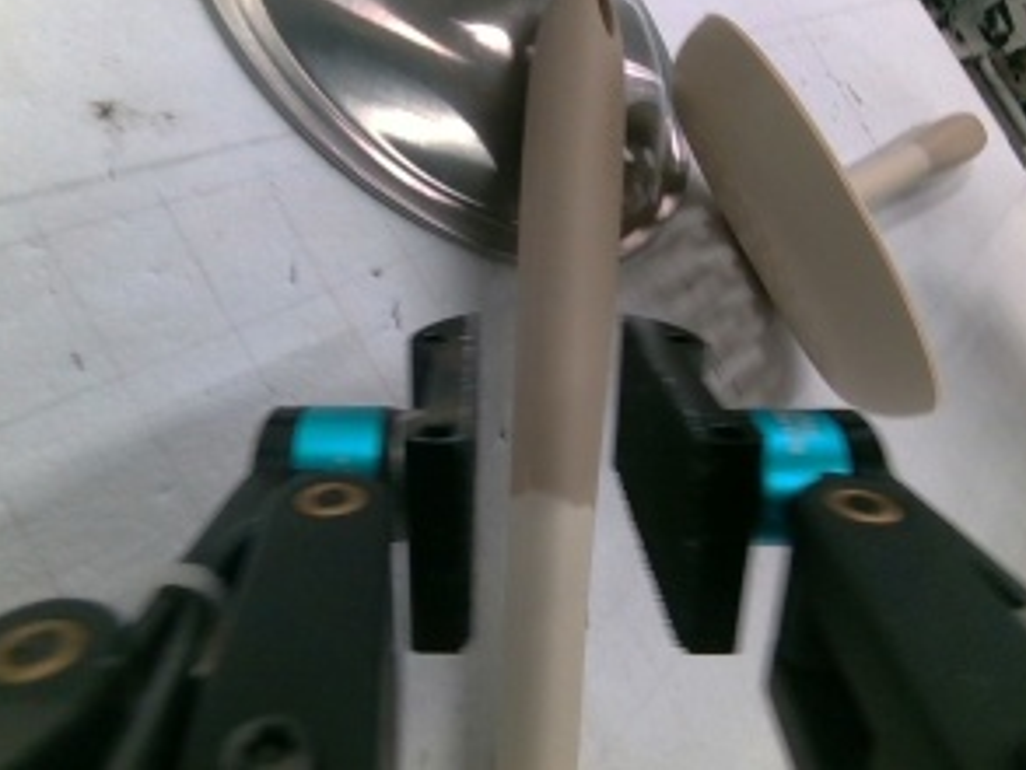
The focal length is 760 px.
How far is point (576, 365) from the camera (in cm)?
11.1
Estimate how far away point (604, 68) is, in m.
0.146
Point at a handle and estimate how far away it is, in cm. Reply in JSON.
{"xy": [576, 99], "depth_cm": 13.7}
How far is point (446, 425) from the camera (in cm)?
7.7
